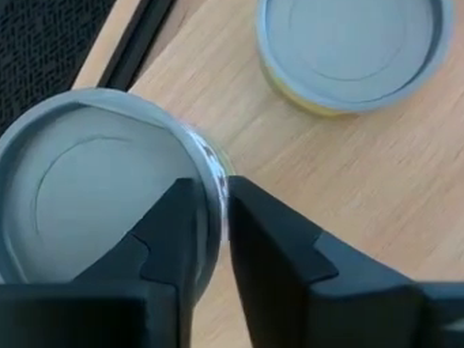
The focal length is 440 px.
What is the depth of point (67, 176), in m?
0.117
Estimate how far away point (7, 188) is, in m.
0.117
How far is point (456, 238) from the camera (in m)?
0.167
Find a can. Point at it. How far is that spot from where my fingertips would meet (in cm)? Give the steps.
Where the fingertips would meet: pixel (209, 197), depth ≈ 11.0 cm
Can: pixel (353, 21), depth ≈ 15.1 cm
Ahead = object depth − fingertip depth = 15.1 − 11.0 = 4.1 cm
Right of the fingertips ≈ 5.3 cm
Down from the fingertips ≈ -5.3 cm
Total distance = √(ahead² + right² + down²) = √(4.1² + 5.3² + (-5.3)²) = 8.5 cm
